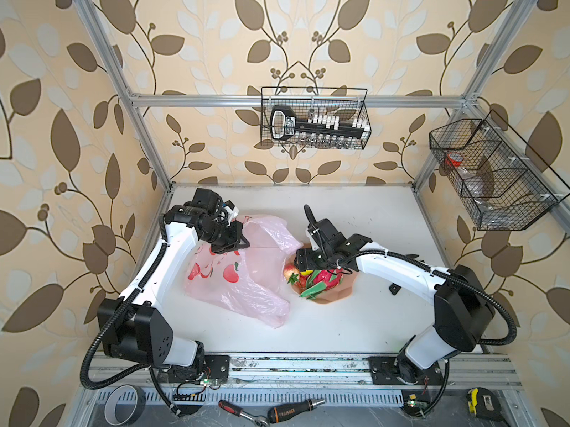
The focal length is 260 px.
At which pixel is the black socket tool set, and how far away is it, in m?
(316, 129), 0.857 m
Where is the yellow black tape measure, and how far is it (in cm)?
(482, 402), 68.1 cm
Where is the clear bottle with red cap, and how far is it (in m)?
(477, 185), 0.802 m
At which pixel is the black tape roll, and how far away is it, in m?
(111, 401), 0.677 m
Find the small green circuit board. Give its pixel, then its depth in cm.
(413, 399), 72.2 cm
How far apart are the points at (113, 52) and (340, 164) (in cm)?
92.7
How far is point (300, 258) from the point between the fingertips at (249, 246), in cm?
15.6
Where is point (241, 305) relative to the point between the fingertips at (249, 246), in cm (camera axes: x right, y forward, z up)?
-2.2, -2.9, -16.4
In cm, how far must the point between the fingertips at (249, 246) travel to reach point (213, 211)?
17.6
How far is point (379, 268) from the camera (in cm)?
55.9
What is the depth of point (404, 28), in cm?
77.5
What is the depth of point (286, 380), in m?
0.748
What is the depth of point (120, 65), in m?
0.860
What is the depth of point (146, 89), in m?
0.924
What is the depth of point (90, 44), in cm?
77.9
